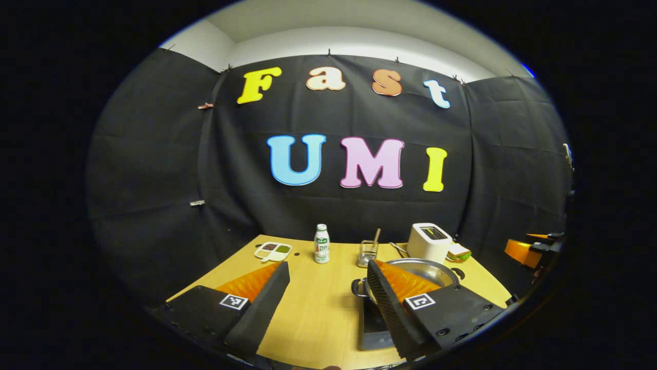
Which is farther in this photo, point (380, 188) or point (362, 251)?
point (380, 188)

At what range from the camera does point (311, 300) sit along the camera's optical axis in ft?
1.345

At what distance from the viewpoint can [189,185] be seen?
2.502ft

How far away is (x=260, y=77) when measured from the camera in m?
0.839

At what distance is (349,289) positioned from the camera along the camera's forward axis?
1.558 ft

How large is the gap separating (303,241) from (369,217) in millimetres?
404

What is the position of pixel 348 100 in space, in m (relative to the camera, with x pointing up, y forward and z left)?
(0.592, 0.839, -0.121)

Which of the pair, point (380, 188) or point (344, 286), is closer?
point (344, 286)

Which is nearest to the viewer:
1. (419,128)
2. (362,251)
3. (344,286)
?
(344,286)

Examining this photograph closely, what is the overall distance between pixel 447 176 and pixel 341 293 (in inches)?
36.85

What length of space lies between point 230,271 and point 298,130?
87.9 cm

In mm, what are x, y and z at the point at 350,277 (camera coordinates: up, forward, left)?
(-391, 551, -89)

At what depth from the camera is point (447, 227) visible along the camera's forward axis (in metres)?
0.838

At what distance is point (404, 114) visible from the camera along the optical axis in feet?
2.690

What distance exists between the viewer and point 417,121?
81.3 cm

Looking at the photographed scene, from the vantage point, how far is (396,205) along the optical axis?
879 millimetres

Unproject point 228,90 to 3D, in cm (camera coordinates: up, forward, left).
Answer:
(84.4, 85.4, 75.0)

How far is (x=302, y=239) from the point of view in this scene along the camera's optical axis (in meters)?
0.934

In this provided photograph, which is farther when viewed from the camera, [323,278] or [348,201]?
[348,201]

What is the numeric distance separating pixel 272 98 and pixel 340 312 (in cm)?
124.3

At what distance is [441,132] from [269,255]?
1243 millimetres

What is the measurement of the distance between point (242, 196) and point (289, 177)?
1.066 feet

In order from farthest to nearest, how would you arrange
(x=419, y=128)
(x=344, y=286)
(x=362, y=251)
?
(x=419, y=128) > (x=362, y=251) > (x=344, y=286)
